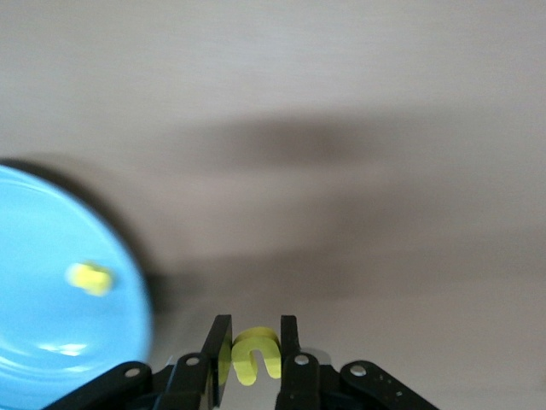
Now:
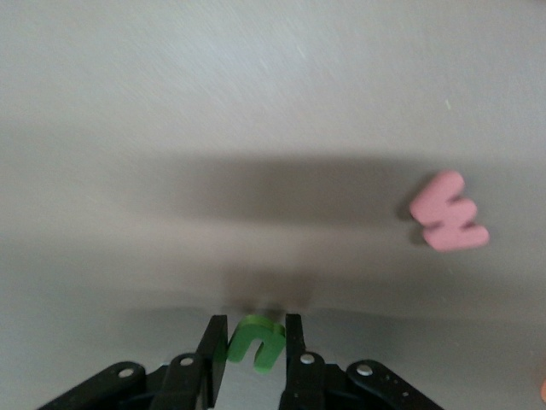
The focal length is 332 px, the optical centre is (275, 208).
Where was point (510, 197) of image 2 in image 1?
out of view
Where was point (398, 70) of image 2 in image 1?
out of view
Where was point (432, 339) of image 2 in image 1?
out of view
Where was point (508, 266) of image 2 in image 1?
out of view
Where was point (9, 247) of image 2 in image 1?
[343, 335]
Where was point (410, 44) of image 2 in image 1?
out of view
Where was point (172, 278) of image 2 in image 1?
[458, 338]
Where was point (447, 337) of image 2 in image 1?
out of view
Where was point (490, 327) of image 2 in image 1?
out of view
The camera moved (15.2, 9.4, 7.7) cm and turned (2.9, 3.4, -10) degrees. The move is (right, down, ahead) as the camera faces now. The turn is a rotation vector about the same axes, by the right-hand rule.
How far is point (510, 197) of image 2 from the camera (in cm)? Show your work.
Same point in image 1: out of view, so can't triangulate
Estimated depth ≈ 14.7 cm
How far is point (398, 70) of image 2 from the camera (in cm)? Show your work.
Same point in image 1: out of view, so can't triangulate
Estimated depth ≈ 13.5 cm
